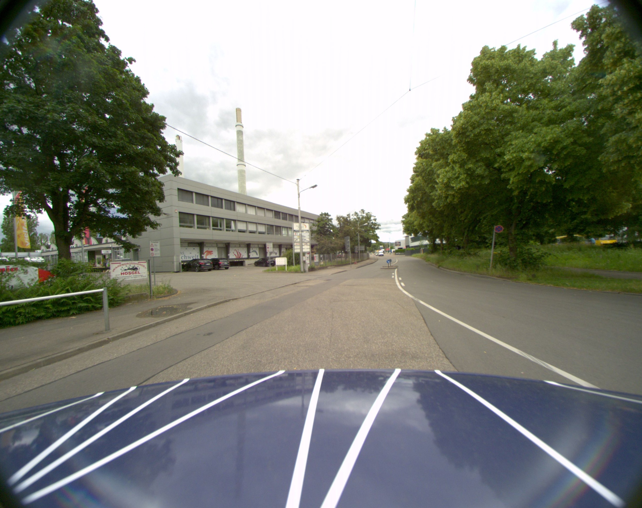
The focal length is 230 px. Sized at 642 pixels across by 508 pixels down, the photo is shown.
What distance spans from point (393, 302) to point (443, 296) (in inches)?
86.9

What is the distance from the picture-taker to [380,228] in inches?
2675

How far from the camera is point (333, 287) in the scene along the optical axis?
40.7ft

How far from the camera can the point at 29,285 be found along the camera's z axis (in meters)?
6.24

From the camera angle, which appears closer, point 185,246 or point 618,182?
point 618,182

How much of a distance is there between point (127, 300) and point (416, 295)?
10702mm

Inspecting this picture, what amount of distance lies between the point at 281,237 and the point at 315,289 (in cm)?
3789

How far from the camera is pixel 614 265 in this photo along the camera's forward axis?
14488 mm

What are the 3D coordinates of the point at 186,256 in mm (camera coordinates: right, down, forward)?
(-19920, 57, 33045)

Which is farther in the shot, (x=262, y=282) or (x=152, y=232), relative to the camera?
(x=262, y=282)

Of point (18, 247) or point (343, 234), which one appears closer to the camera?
point (18, 247)

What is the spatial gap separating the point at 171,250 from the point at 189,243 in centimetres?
499

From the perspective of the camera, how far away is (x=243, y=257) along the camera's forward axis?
140 feet

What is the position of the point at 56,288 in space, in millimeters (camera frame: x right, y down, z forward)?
(-7568, 899, 6411)

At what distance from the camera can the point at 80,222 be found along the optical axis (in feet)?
28.8

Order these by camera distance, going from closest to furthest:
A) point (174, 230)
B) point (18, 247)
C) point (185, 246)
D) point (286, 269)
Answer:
1. point (18, 247)
2. point (286, 269)
3. point (174, 230)
4. point (185, 246)

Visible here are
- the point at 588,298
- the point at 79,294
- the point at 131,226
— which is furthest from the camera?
the point at 131,226

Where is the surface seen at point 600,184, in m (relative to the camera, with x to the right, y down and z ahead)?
(12.00, -3.10, 9.72)

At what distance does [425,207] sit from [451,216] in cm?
262

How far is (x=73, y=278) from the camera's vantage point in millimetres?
6860

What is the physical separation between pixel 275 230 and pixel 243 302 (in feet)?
128

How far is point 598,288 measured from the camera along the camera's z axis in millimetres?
8308

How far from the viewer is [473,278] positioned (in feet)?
47.3
